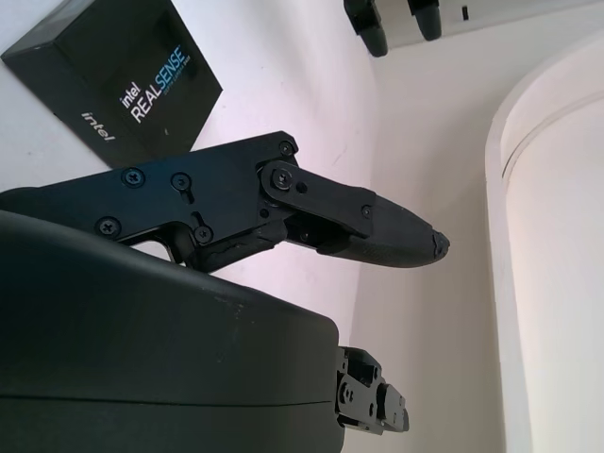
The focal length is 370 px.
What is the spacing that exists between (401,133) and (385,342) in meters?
0.625

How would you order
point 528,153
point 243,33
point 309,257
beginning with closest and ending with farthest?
1. point 243,33
2. point 309,257
3. point 528,153

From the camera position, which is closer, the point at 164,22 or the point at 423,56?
the point at 164,22

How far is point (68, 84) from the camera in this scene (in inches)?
7.23

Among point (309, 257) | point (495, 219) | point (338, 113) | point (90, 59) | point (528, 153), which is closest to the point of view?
point (90, 59)

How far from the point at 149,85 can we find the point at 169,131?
2.9 centimetres

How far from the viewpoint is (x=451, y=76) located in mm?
1171

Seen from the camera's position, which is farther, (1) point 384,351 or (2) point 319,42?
(1) point 384,351

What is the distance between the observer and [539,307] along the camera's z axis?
2.659 ft

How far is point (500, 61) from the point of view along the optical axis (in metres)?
1.128

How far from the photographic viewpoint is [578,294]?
790mm

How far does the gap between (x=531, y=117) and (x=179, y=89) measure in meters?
0.970

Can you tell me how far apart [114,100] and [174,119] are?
0.139 feet

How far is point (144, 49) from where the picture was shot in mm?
213

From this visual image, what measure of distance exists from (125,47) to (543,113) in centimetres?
103.9

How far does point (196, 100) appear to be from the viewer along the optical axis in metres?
0.253

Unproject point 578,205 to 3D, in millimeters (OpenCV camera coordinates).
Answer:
(635, -53, 867)

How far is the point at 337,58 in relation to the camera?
668 millimetres

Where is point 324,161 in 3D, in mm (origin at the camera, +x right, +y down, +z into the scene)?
(23, -107, 607)

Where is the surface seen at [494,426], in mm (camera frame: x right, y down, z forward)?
(376, 406, 750)

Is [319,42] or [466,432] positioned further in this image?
[466,432]

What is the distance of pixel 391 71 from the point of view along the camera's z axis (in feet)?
4.190

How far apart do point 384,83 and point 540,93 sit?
50.6cm
